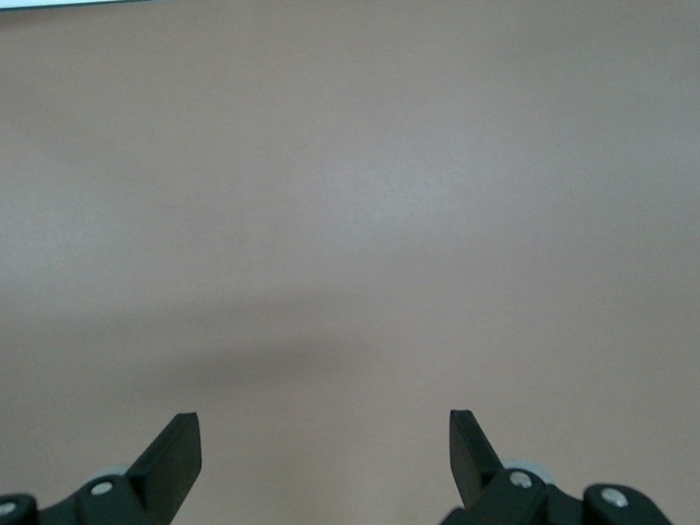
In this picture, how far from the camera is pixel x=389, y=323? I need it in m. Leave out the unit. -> 0.645
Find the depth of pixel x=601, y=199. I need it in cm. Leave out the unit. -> 63.0
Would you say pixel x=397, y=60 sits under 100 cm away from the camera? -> yes
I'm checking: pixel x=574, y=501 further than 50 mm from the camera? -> yes
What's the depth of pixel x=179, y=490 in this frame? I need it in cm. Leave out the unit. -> 13.1
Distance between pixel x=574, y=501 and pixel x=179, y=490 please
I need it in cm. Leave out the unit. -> 11.3
